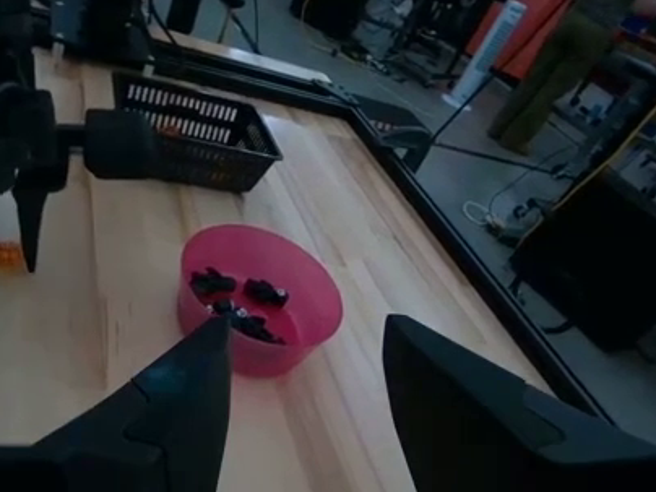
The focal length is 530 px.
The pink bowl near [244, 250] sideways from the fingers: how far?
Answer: Left by 2.0 centimeters.
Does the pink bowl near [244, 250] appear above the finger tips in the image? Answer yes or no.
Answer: Yes.
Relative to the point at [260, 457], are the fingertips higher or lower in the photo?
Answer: Higher.
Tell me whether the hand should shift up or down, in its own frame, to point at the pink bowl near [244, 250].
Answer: Down.
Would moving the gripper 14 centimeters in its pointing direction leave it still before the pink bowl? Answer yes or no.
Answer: Yes.
